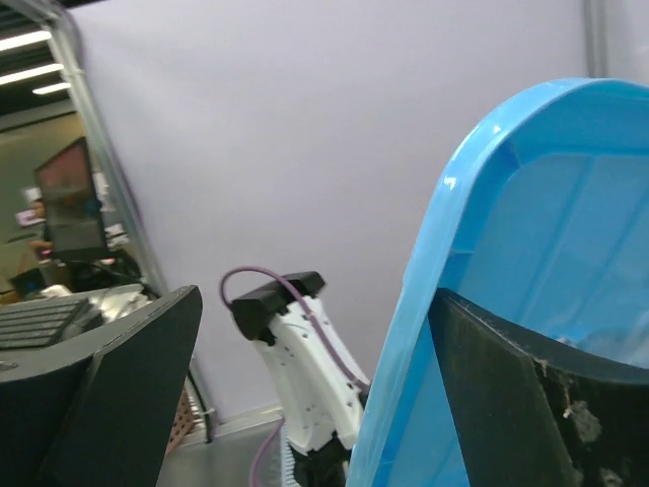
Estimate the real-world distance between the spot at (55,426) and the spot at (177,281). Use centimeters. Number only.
81.6

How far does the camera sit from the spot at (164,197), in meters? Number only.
0.793

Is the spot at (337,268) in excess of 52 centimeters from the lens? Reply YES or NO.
YES

